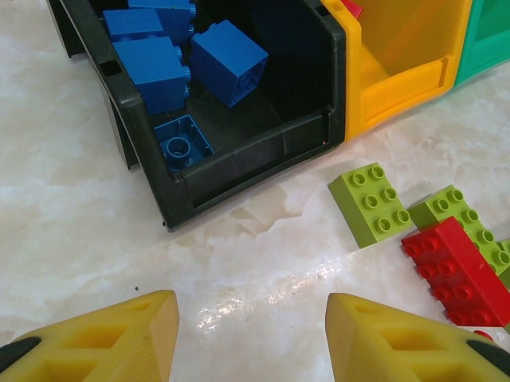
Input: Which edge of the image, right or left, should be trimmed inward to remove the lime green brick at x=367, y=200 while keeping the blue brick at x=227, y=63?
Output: right
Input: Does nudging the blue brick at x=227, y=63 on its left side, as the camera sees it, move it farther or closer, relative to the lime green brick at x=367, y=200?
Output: closer
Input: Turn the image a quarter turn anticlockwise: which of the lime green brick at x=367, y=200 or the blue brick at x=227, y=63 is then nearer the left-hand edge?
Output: the blue brick
